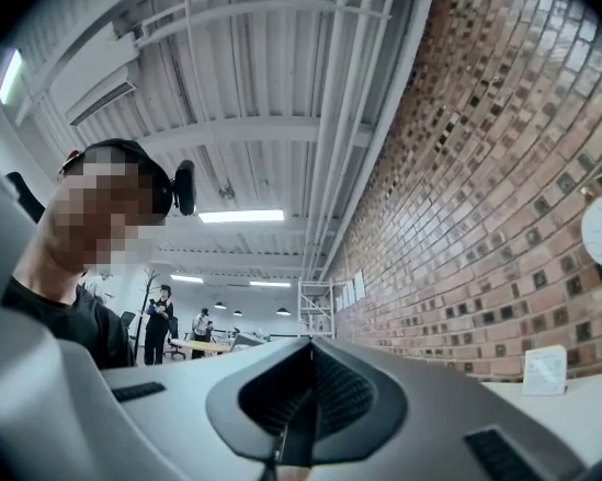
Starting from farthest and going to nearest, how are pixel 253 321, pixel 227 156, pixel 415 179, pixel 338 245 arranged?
pixel 253 321 > pixel 338 245 > pixel 227 156 > pixel 415 179

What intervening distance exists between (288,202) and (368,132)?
1573 mm

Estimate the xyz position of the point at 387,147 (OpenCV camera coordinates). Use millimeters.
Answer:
(673, -754, 1139)

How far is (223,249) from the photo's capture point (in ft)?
13.058

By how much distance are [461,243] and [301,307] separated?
252.3cm

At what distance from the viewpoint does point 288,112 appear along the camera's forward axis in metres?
1.552

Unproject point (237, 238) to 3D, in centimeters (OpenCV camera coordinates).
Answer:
(-140.6, -6.0, 356.9)

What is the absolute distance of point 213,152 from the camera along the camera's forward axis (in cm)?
192.4

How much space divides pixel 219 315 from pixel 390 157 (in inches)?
198.27

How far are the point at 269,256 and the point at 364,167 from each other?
124.02 inches

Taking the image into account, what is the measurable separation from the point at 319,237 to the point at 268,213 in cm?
110.7

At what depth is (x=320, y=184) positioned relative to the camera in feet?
6.368

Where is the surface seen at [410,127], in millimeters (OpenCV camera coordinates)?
(677, -733, 826)

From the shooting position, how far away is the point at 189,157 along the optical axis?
1.932 metres

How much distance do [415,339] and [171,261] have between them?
5.409 metres

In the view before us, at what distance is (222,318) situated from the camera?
410.8 centimetres

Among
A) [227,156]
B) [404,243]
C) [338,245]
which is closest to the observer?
[404,243]

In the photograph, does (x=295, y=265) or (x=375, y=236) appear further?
(x=295, y=265)

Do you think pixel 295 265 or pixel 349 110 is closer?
pixel 349 110

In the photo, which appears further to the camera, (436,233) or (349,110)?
(349,110)

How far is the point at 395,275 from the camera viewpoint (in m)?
1.004

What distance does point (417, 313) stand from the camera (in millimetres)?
733

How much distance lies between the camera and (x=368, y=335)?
128.3 cm
